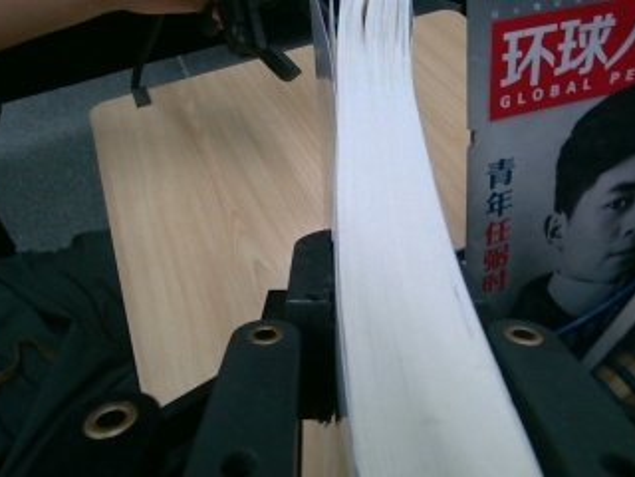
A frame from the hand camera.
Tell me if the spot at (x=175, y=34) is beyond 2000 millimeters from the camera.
no
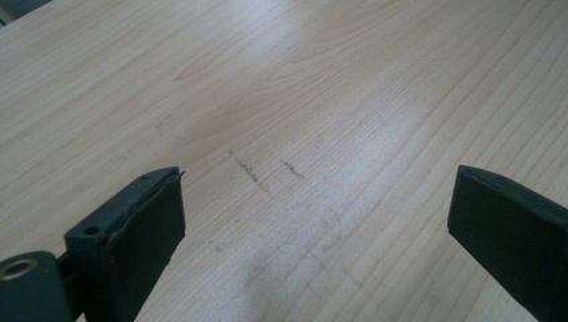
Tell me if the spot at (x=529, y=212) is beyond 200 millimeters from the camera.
no
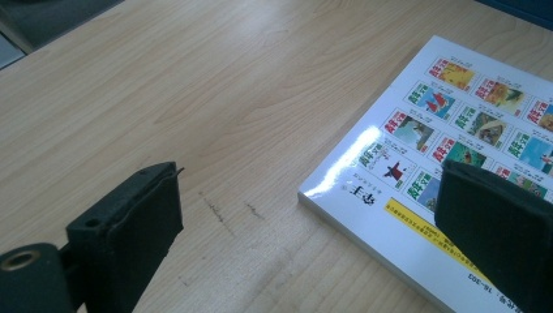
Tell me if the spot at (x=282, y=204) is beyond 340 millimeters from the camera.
no
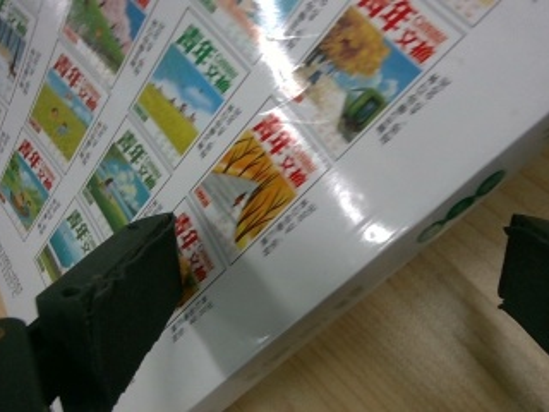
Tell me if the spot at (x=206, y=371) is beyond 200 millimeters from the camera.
no
